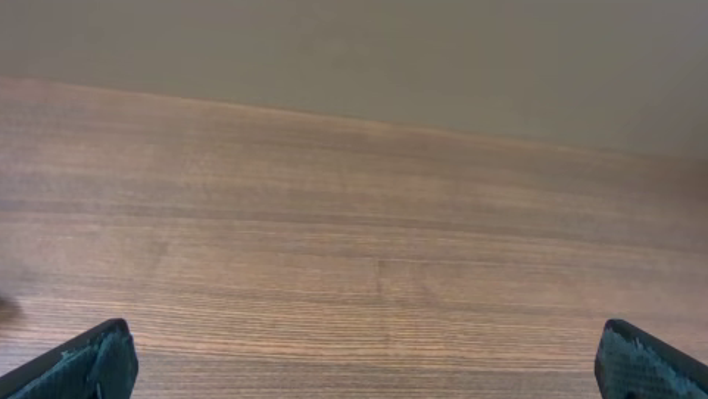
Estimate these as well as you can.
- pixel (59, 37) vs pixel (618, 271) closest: Pixel (618, 271)
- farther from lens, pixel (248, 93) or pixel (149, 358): Pixel (248, 93)
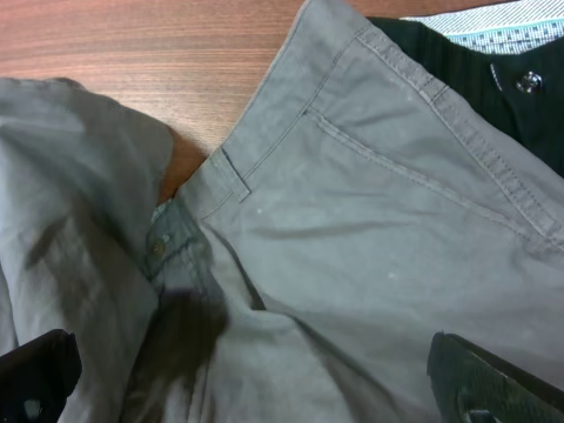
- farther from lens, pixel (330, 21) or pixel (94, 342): Pixel (330, 21)
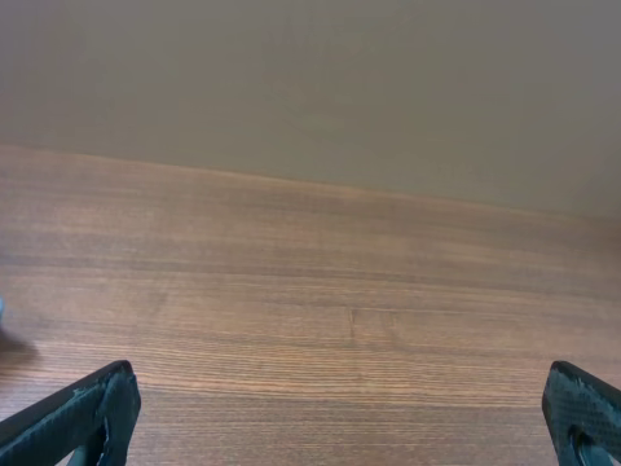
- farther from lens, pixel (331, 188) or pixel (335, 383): Pixel (331, 188)
